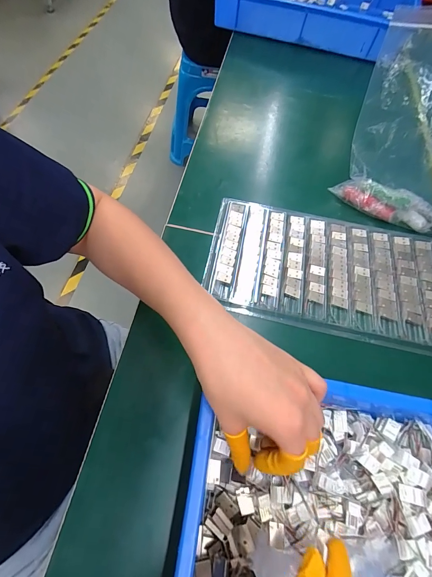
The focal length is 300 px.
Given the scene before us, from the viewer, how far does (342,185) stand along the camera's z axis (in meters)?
0.449

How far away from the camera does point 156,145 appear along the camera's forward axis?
184.1cm

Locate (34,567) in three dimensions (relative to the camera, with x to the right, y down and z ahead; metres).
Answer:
(-0.219, 0.329, 0.385)

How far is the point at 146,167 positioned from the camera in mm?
1896

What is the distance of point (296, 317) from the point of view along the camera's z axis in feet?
1.187

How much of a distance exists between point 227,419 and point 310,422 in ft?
0.195

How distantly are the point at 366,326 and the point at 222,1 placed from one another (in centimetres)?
74.4

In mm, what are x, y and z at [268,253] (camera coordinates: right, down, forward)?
(66, -47, 396)

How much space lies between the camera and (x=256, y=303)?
1.203 feet

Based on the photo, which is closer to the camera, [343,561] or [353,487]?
[343,561]

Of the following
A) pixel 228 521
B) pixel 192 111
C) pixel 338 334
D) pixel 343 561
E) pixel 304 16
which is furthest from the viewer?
pixel 192 111

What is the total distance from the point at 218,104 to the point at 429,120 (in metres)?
0.393

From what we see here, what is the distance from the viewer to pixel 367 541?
27.5 cm

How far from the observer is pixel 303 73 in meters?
0.594

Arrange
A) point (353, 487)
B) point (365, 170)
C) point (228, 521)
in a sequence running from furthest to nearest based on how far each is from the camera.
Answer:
point (365, 170) > point (353, 487) > point (228, 521)

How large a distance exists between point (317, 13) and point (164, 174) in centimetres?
145.5

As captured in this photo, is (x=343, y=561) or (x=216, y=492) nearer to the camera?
(x=343, y=561)

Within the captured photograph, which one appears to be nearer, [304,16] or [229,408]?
[229,408]

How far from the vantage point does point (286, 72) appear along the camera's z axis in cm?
59.3

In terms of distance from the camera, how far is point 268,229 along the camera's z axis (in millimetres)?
410

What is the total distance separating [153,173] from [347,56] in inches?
58.19

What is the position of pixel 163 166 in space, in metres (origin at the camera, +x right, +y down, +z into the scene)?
(-0.341, -0.793, 1.865)

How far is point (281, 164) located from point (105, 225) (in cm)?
31.9
